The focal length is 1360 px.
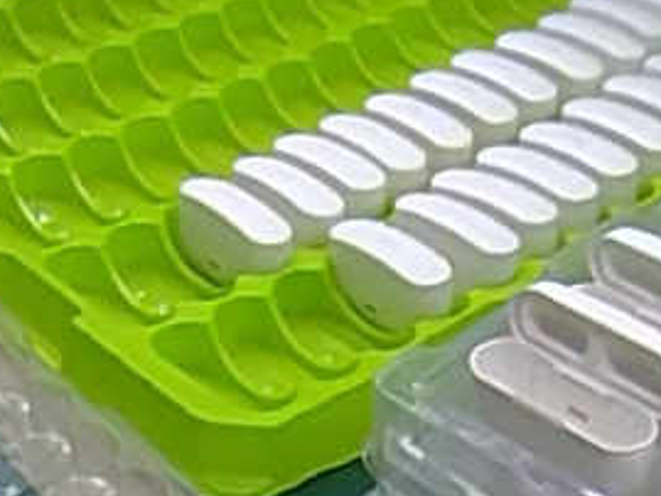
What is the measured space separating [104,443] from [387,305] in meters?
0.14

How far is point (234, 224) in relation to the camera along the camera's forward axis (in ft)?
1.94

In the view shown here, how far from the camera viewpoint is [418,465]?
0.44m

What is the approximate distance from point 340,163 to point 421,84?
0.252ft

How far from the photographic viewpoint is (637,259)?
456 mm

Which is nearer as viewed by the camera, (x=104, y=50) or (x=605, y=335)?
(x=605, y=335)

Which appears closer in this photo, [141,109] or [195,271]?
[195,271]

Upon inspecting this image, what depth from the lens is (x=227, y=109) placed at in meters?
0.73

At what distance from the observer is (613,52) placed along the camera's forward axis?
2.350ft

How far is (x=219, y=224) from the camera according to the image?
595mm

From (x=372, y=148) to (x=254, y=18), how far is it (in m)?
0.19

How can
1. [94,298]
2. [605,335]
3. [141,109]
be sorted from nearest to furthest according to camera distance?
[605,335] → [94,298] → [141,109]

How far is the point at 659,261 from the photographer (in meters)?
0.45

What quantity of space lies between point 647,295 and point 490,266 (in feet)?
0.31

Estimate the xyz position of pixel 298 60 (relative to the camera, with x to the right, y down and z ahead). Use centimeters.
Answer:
(-1.7, -10.1, 74.0)

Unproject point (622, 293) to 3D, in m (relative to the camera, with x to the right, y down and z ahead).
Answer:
(0.098, 0.015, 0.457)

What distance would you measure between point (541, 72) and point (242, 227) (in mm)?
189

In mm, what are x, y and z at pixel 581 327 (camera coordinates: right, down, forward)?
(78, 25, 424)

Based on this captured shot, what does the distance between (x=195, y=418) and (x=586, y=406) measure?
0.15 metres

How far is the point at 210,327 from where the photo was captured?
546 mm

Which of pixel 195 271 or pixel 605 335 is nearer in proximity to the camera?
pixel 605 335

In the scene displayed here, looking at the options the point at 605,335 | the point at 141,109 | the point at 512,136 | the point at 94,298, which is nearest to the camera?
the point at 605,335

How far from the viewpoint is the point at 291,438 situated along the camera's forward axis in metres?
0.49
